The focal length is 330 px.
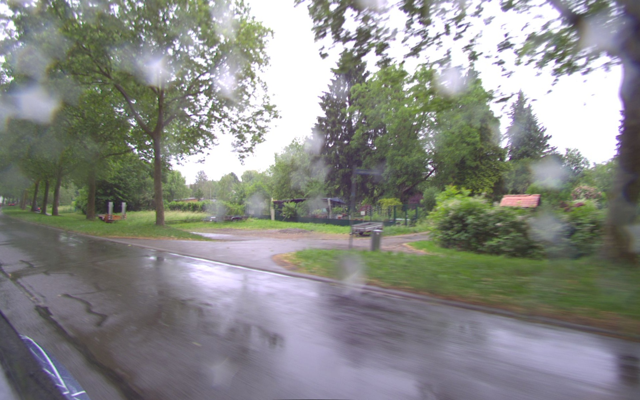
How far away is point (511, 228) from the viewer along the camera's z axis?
13616mm

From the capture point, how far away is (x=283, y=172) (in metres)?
51.0

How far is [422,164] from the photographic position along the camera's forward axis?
116 feet

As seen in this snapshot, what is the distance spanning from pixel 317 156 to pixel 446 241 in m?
29.9

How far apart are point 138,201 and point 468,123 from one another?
49938 mm

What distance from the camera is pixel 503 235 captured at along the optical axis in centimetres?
1384

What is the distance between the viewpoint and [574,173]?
182 feet

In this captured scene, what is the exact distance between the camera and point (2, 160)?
1334 inches

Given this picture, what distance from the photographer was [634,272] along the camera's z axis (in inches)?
211

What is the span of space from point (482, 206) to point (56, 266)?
1566cm

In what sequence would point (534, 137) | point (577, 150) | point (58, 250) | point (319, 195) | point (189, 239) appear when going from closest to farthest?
point (58, 250) < point (189, 239) < point (319, 195) < point (534, 137) < point (577, 150)

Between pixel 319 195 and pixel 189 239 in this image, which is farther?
pixel 319 195

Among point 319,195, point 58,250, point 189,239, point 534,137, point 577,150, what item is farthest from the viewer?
point 577,150

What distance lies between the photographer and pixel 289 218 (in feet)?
118

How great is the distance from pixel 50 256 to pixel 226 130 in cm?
1560

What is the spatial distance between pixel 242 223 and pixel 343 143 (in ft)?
54.6

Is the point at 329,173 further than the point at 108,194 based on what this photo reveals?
No

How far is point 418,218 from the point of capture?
28.1 meters

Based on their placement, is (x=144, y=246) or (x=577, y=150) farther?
(x=577, y=150)

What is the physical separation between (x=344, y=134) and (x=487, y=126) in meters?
18.6

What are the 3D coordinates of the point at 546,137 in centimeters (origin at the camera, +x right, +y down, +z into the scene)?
(3422, -880, 4912)

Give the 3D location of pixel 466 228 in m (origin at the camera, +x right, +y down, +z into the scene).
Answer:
(7.26, 1.38, 15.97)

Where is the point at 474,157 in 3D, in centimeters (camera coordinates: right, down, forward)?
(1695, -426, 3526)
